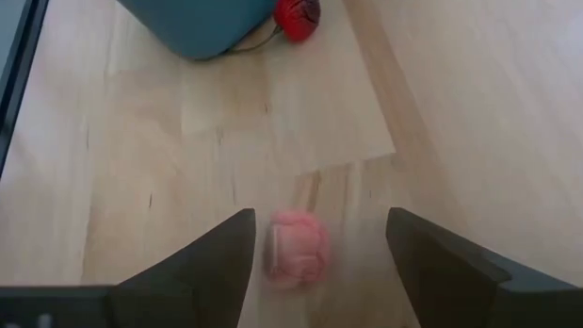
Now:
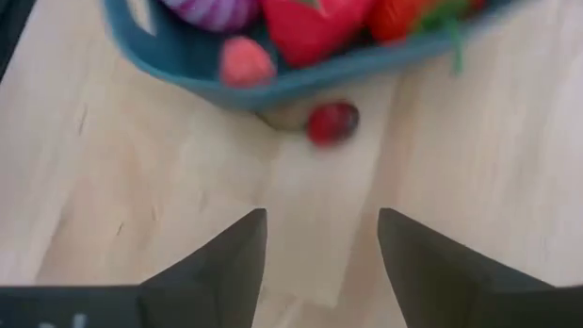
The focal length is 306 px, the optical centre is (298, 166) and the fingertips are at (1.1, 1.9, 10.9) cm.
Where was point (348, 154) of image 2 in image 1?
[325, 32]
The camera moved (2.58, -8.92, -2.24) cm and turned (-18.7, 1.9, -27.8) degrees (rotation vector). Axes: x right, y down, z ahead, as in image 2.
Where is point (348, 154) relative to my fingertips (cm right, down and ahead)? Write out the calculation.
Match in image 1: (325, 32)
Lens distortion: small
Corrected for the turn = (325, 32) rotated by (18.7, -1.9, 27.8) degrees = (419, -72)
Shift in y = -72 − 154 = -226 px
Pixels from centre = -72 − 166 = -238 px
Depth = (focal length × move down − pixels from centre × move ahead) / shift = (306 × (-8.92) − (-238) × (-2.24)) / (-226) = (-2729.52 − 533.12) / (-226) = -3262.64 / (-226) = 14.4 cm
Right of the camera = (x − centre x) × depth / focal length = (348 − 298) × 14.4 / 306 = 2.4 cm
Down from the camera = (y − centre y) × depth / focal length = (154 − 166) × 14.4 / 306 = -0.6 cm
Offset = (right, down, depth) − fingertips = (2.4, -0.6, 14.4) − (1.1, 1.9, 10.9) = (1.3, -2.5, 3.5) cm
If I closed now, would that point be between the fingertips? no
